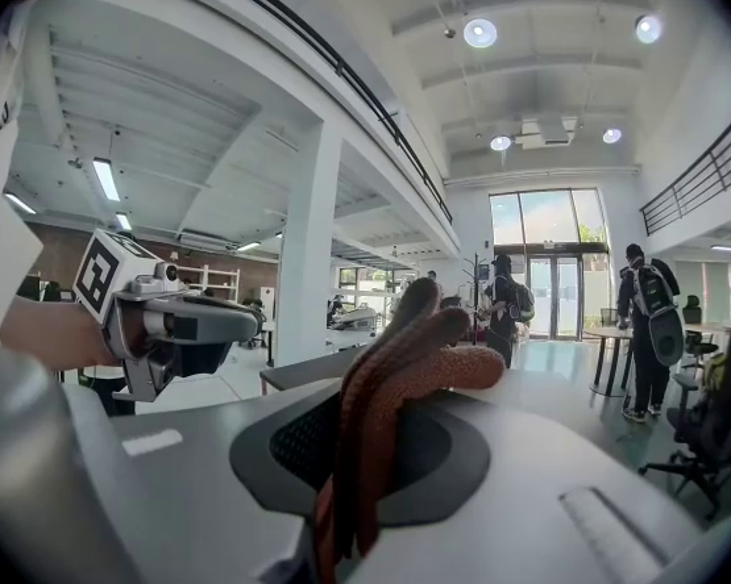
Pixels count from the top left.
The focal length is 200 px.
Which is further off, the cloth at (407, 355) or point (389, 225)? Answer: It's point (389, 225).
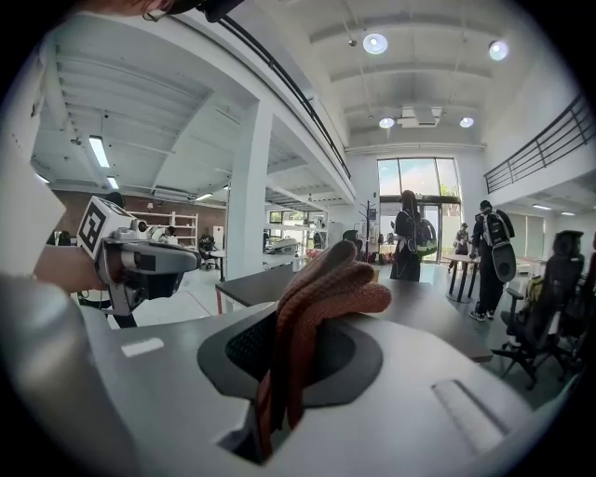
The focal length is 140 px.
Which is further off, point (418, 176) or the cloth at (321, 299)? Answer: It's point (418, 176).
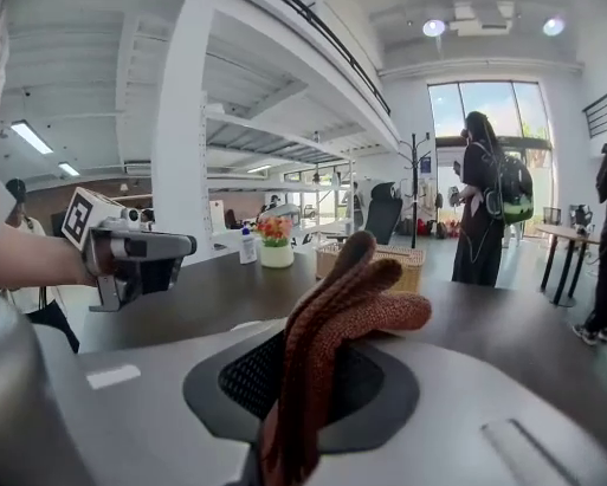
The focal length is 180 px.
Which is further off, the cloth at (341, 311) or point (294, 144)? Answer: It's point (294, 144).
